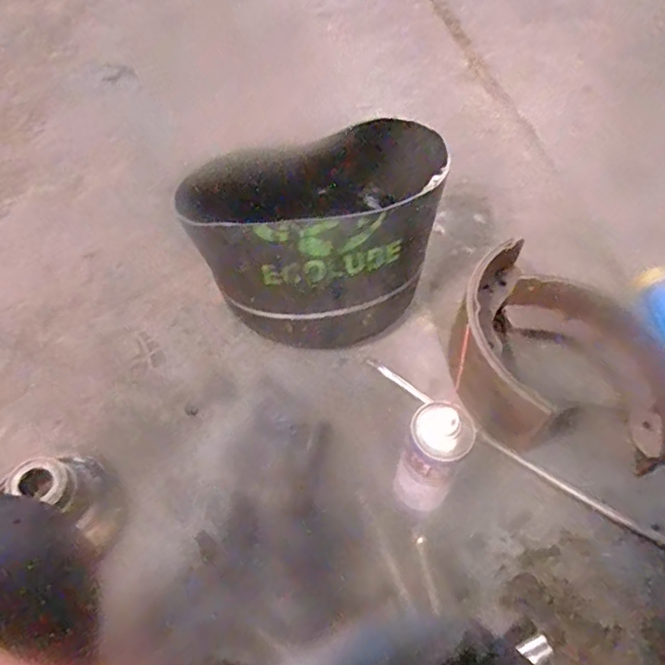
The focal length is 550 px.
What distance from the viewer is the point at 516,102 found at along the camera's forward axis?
117.0 centimetres

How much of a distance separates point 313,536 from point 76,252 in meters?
0.628

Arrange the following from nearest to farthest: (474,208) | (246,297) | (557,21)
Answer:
(246,297) → (474,208) → (557,21)

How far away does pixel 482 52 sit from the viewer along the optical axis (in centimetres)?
127.8

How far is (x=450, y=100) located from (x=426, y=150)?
463 millimetres

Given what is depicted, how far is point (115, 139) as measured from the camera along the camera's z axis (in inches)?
53.90

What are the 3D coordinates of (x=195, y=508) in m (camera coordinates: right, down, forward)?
(-0.171, 0.219, 0.684)

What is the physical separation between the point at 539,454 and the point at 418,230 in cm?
32.5

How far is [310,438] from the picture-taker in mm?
736

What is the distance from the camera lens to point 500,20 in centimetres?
135.9

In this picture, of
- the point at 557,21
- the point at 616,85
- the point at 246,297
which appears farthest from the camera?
the point at 557,21

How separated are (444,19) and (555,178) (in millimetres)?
580

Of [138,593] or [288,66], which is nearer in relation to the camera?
[138,593]

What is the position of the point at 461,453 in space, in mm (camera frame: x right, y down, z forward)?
(126, 119, 537)

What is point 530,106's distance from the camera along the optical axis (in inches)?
46.13

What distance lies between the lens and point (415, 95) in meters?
1.147

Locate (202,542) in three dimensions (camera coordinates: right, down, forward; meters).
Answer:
(-0.157, 0.254, 0.664)

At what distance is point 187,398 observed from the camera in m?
0.769

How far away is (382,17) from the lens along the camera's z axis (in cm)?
134.9

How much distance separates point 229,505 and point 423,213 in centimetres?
44.3

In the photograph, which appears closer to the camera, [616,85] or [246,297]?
[246,297]

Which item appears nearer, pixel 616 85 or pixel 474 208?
pixel 474 208

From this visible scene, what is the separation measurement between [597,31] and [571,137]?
0.462m
